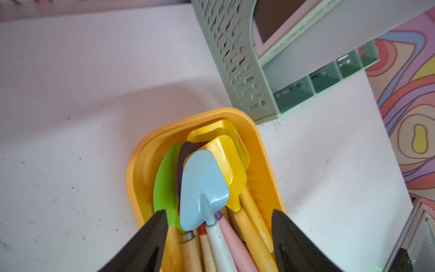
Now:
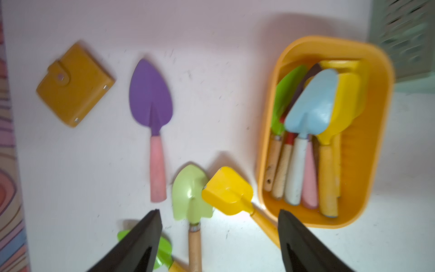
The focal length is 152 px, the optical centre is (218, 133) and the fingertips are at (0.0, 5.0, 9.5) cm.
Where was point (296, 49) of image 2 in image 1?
[157, 137]
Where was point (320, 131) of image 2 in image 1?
[225, 203]
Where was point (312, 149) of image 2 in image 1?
[228, 221]
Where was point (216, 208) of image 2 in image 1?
out of view
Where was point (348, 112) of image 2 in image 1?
[239, 168]
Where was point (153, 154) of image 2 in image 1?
out of view
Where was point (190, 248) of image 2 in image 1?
out of view
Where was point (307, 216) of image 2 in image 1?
out of view
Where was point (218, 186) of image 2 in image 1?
out of view
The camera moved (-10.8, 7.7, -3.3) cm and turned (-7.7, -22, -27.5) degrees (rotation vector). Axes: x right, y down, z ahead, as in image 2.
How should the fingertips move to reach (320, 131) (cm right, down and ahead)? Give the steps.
In image 1: (225, 203)
Lens distortion: small
Without the rotation = (225, 203) rotated by (7.7, 22, 27.5) degrees = (253, 192)
Disparity in x = 253 − 320 = -67 px
Pixels from centre = 253 − 218 = 35 px
Depth = (focal length × move right − pixels from centre × move ahead) ÷ disparity = (152 × (-10.8) − 35 × (-3.3)) ÷ (-67) = (-1641.6 − (-115.5)) ÷ (-67) = -1526.1 ÷ (-67) = 22.8 cm
Right of the camera = (x − centre x) × depth ÷ focal length = (320 − 218) × 22.8 ÷ 152 = 15.3 cm
Down from the camera = (y − centre y) × depth ÷ focal length = (131 − 133) × 22.8 ÷ 152 = -0.3 cm
Offset = (right, down, depth) − fingertips = (15.3, -0.3, 22.8) − (0.0, 5.0, 9.5) = (15.3, -5.3, 13.3) cm
Would closing now pinch that exact spot? no
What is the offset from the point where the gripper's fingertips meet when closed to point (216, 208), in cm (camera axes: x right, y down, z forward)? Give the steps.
In image 1: out of view, so can't triangulate
Depth by eye ≈ 26.9 cm
Right of the camera ≈ -0.3 cm
Down from the camera ≈ 12.4 cm
Offset = (right, down, depth) − fingertips = (-0.3, 12.4, 26.9) − (0.0, 5.0, 9.5) = (-0.3, 7.4, 17.4) cm
Would closing now pinch that exact spot? no
